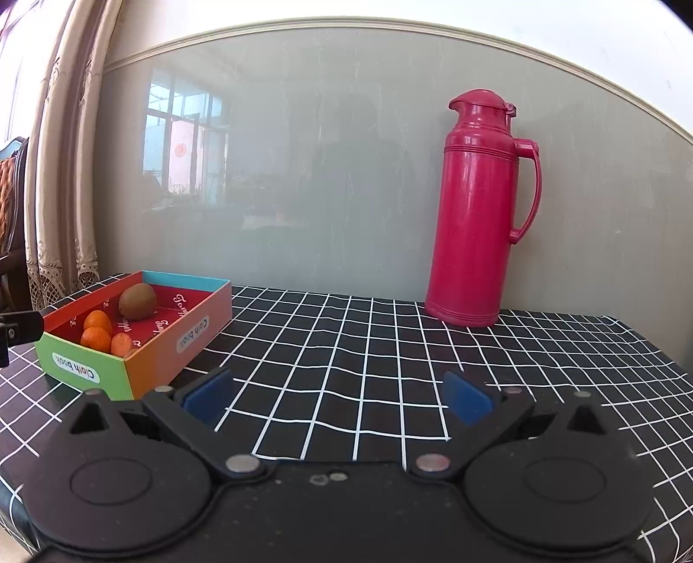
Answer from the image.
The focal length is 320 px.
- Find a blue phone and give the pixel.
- I can't spot any blue phone.
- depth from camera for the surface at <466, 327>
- Approximately 48.4 cm.
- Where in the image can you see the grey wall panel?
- <303, 152>
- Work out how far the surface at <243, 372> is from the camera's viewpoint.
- Roughly 33.0 cm.
